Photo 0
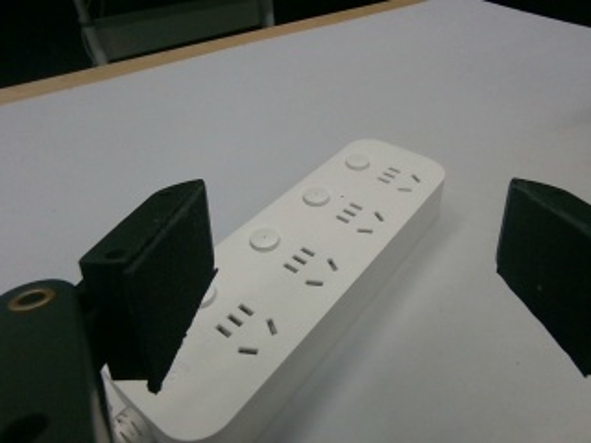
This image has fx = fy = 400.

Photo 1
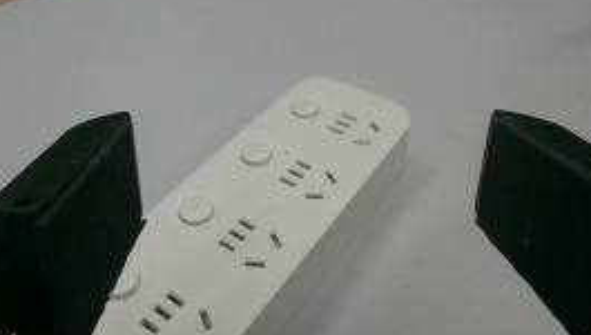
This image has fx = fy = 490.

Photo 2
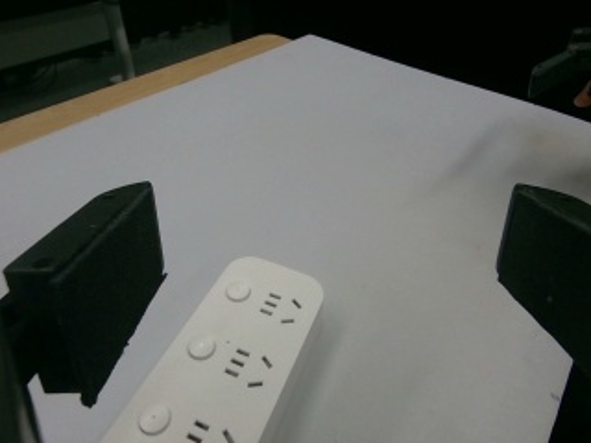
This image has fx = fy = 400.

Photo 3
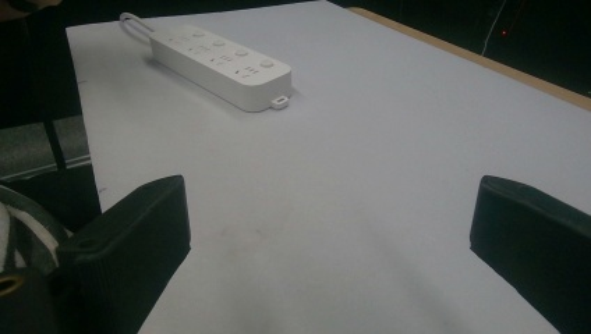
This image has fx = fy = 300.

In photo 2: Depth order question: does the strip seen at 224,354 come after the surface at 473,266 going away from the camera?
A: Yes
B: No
B
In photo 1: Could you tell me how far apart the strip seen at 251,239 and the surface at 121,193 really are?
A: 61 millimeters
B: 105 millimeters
B
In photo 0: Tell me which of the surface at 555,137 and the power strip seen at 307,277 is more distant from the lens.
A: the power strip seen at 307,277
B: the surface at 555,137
B
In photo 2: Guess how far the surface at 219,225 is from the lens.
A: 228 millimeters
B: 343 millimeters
B
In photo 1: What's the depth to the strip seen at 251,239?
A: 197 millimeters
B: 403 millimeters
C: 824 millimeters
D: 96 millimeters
A
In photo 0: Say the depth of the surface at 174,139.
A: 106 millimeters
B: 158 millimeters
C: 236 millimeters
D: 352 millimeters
D
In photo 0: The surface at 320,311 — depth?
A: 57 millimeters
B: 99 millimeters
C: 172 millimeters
C
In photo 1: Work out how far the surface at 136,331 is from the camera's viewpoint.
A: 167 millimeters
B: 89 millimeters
A
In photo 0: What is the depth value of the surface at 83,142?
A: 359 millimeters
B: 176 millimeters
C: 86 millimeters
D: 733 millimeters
A
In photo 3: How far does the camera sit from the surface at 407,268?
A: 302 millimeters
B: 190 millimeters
B
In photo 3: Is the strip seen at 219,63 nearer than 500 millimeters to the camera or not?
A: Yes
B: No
A
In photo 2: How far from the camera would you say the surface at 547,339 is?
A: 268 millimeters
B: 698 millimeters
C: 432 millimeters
A
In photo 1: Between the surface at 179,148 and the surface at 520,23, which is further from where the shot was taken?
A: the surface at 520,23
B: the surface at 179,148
A
